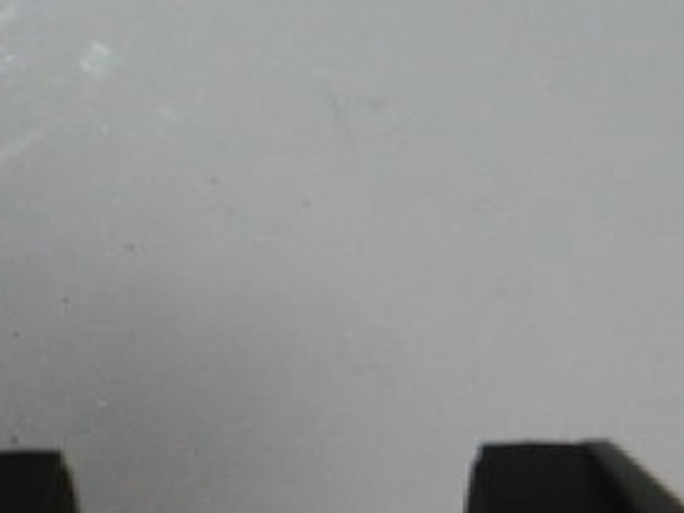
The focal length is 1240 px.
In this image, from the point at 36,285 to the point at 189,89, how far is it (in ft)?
0.220

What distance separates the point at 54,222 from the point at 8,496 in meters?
0.222

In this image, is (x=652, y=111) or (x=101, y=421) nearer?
(x=101, y=421)

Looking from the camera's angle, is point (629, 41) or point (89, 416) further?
point (629, 41)

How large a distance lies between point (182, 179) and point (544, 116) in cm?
10.1

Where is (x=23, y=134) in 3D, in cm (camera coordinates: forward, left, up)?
(31.9, 8.4, 3.2)

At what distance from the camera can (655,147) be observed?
0.347m

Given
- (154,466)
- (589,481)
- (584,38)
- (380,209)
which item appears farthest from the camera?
(584,38)

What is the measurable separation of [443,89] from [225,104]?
6.1 cm

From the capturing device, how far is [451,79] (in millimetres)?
343

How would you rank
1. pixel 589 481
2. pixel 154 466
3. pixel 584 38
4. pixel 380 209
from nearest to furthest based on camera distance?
1. pixel 589 481
2. pixel 154 466
3. pixel 380 209
4. pixel 584 38

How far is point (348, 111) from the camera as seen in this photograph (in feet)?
1.101

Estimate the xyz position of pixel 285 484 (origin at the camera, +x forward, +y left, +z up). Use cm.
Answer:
(30.8, 1.4, -5.6)

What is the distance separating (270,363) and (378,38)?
9.6 centimetres

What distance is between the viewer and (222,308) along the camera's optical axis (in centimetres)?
31.6

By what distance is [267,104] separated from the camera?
13.08 inches

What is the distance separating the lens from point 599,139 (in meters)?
0.345

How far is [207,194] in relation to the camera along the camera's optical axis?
1.061 ft

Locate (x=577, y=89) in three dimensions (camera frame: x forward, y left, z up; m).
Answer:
(0.348, -0.065, 0.046)

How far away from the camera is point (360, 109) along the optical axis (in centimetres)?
33.6

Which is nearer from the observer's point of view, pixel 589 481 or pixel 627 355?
pixel 589 481

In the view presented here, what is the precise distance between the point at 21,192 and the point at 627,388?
0.164m

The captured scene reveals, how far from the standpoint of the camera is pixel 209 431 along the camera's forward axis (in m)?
0.308
